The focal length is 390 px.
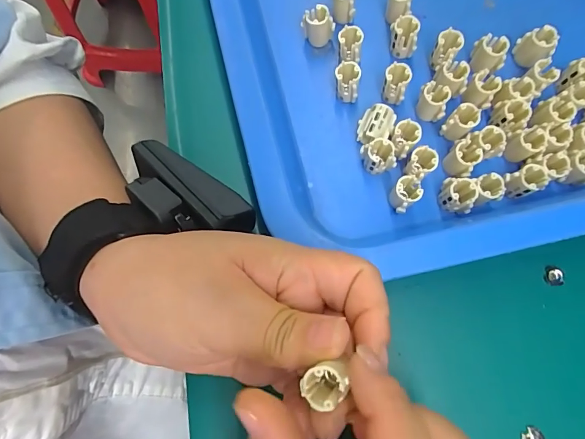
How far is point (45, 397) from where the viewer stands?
0.177 metres

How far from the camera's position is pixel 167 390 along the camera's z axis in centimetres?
26.7

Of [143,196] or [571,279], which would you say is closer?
[143,196]

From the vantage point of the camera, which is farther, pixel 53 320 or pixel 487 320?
pixel 487 320

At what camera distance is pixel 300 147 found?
23.4cm

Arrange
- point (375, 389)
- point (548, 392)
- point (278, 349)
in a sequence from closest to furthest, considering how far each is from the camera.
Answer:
point (375, 389)
point (278, 349)
point (548, 392)

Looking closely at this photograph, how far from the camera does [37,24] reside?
25.7cm

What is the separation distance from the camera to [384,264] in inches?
7.06

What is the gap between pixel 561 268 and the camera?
214 mm

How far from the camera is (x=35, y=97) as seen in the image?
234 millimetres

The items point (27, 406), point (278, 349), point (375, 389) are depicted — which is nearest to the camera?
point (375, 389)

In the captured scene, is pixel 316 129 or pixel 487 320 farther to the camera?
pixel 316 129

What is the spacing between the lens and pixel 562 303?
210 mm

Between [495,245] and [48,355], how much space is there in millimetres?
212

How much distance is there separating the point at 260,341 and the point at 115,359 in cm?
14.0

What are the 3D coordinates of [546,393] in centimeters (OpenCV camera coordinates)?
(12.8, 8.7, 19.7)

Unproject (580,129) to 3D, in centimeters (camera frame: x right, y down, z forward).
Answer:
(15.6, -4.9, 21.1)

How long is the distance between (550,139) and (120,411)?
0.299 meters

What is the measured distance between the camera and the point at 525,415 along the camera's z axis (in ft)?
0.637

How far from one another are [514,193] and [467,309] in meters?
0.069

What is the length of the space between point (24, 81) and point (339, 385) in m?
0.245

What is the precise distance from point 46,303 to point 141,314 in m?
0.060

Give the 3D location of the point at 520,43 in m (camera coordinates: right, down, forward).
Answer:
(0.133, -0.103, 0.228)
